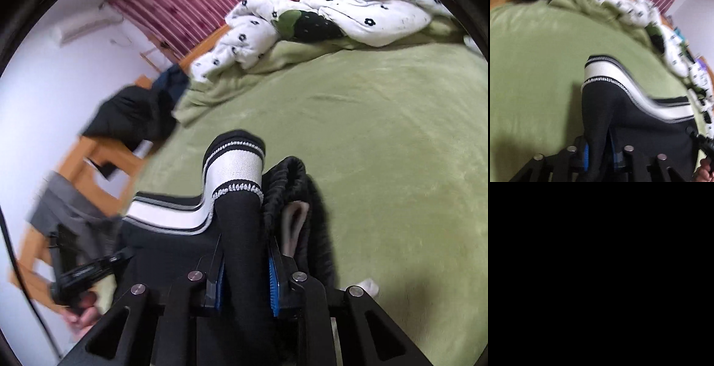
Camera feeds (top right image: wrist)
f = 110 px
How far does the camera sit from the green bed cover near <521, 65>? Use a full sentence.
The depth of the green bed cover near <521, 65> is 17.2 centimetres.

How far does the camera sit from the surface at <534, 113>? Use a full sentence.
The depth of the surface at <534, 113> is 14.0 centimetres.

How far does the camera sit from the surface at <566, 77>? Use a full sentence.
The depth of the surface at <566, 77> is 20.8 centimetres.

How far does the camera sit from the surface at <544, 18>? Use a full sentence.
The depth of the surface at <544, 18> is 31.5 centimetres.

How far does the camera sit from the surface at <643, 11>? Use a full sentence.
The depth of the surface at <643, 11> is 46.9 centimetres.

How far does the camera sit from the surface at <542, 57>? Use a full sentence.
The depth of the surface at <542, 57> is 20.7 centimetres.

